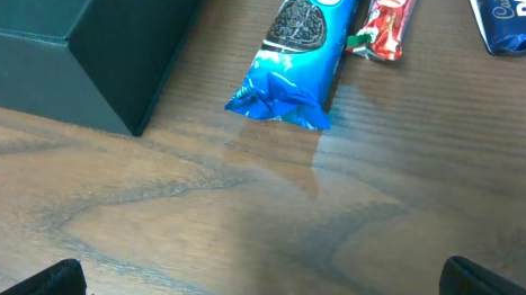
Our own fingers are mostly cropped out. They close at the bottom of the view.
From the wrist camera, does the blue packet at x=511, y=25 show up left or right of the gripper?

Right.

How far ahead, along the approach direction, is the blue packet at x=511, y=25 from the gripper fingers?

~152 millimeters.

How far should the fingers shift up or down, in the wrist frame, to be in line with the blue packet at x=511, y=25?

52 millimeters up.

